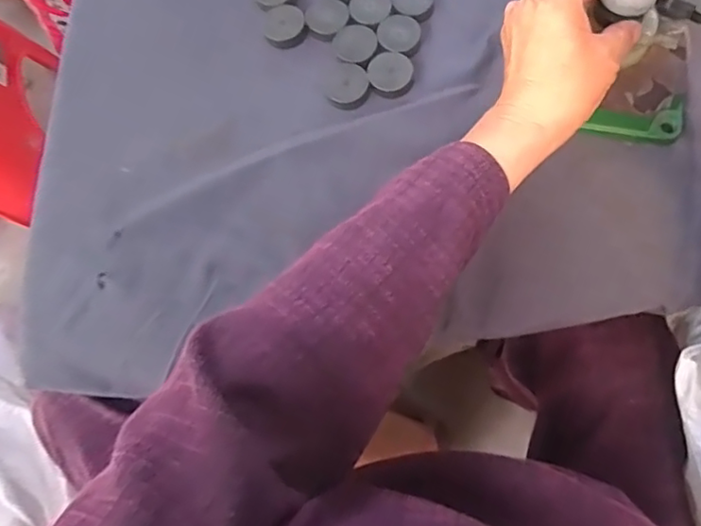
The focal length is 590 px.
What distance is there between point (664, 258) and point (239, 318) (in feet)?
0.893

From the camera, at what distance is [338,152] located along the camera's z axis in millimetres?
420

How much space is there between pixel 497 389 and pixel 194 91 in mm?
537

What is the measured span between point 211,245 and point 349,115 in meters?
0.129

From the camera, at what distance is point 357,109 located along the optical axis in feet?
1.394

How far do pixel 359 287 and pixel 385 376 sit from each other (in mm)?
49

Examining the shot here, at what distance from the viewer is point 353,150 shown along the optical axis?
41.9 centimetres

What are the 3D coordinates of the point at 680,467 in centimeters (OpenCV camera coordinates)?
(23.0, 14.1, 40.2)

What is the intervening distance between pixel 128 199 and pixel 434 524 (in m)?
0.288

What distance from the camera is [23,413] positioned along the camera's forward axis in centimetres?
59.7

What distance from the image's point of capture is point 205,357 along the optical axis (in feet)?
0.973

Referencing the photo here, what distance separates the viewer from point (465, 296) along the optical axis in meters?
0.380

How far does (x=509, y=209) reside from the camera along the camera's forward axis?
15.21 inches

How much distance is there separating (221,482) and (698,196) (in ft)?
1.091

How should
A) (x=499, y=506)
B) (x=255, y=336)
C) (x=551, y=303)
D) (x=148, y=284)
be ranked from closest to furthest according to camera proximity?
(x=255, y=336) < (x=499, y=506) < (x=551, y=303) < (x=148, y=284)

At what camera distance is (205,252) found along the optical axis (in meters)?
0.418

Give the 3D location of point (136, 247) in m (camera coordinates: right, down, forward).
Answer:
(-0.138, -0.014, 0.428)

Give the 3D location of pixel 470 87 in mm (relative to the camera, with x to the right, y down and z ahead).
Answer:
(90, -132, 420)

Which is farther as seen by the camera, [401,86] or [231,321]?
[401,86]

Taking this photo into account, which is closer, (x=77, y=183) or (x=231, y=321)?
(x=231, y=321)

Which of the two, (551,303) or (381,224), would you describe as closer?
(381,224)

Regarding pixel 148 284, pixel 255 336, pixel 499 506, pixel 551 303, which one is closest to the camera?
pixel 255 336

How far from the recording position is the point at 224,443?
270 millimetres
